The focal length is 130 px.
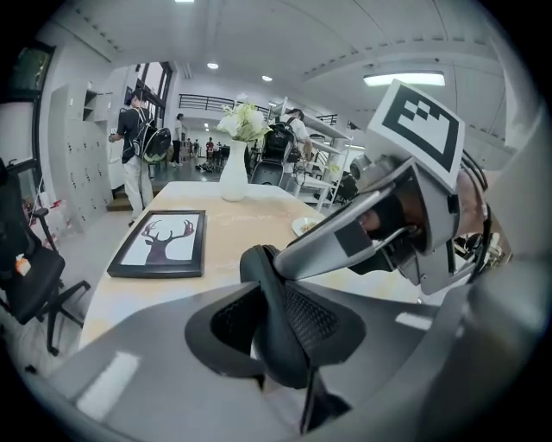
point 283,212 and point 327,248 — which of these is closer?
point 327,248

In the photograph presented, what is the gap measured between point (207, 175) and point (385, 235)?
369.4cm

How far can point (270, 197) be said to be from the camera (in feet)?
1.853

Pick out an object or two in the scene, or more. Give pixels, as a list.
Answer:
- case (273, 302)

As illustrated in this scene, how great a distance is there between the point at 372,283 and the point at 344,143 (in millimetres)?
3719

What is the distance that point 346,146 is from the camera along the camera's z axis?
284.6cm

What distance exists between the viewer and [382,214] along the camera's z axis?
0.226ft

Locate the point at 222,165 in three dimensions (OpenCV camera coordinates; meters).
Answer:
(-1.522, -1.655, 3.714)

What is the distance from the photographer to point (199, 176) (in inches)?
114.48

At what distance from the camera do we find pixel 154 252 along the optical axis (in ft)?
0.554

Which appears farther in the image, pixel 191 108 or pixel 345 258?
pixel 191 108

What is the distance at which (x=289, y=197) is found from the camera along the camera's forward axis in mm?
621

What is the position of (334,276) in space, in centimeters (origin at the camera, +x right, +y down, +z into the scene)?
(11.5, 10.8, 21.7)

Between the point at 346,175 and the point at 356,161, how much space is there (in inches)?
157.37

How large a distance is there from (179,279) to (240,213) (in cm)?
24.5

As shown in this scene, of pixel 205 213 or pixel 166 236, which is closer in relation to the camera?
pixel 166 236

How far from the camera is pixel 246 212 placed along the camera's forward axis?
384 millimetres

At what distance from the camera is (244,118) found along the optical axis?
303 mm
